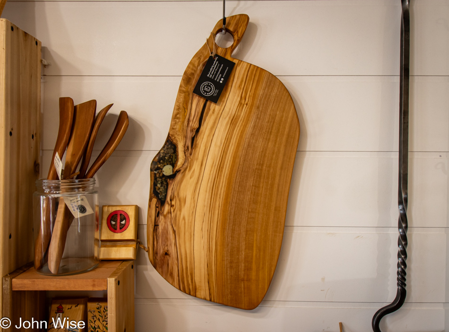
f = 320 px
Operator: What length does the wooden spoon at 51,176 have? A rough figure will do.
Robot: 0.28 m.
Operator: What size is the decorative wooden block at 119,232 along its longest edge? A rough figure will do.
Robot: 0.10 m.
Operator: What does the glass jar at 65,226 measure across? A rough figure will do.
Robot: 0.11 m.
Operator: Tell me how wide the black hang tag at 213,78 is. A rough figure will do.
Robot: 0.05 m.
Operator: The black hang tag at 213,78: how long? A rough figure will do.
Robot: 0.08 m.
Operator: Looking at the decorative wooden block at 119,232, how wide is it? A rough figure will do.
Robot: 0.06 m.
Operator: Estimate depth: the decorative wooden block at 119,232. A rough figure will do.
Robot: 0.59 m.
Operator: distance from camera to the glass jar at 65,226? A rough figure will do.
Robot: 0.52 m.
